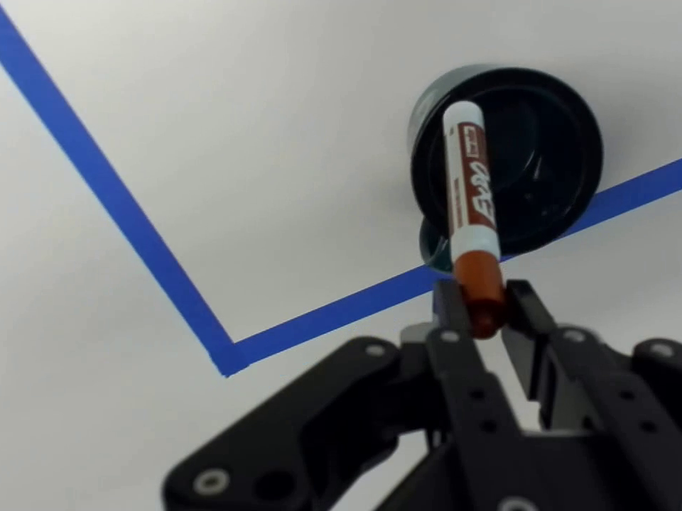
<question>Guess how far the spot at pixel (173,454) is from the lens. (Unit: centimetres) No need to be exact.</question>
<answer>Approximately 49 centimetres.</answer>
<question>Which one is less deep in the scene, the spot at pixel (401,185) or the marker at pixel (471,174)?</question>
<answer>Pretty sure it's the marker at pixel (471,174).</answer>
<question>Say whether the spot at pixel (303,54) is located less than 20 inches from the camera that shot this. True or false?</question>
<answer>True</answer>
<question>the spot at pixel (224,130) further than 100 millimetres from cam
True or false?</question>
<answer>True</answer>
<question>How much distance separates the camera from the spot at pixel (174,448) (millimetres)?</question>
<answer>Roughly 491 millimetres.</answer>
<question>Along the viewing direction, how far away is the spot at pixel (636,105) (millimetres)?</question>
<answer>About 347 millimetres from the camera.</answer>
